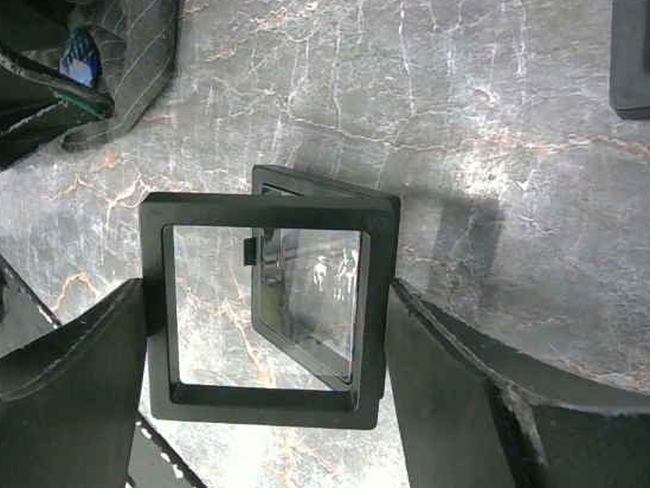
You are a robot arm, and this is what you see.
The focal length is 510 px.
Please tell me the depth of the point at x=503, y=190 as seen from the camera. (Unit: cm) 15.6 cm
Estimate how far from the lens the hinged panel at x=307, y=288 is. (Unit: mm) 161 mm
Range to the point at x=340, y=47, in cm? 18.7 cm
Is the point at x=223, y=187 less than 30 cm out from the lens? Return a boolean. True
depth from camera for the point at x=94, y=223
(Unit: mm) 313 mm
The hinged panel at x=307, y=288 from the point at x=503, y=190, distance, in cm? 6.5 cm
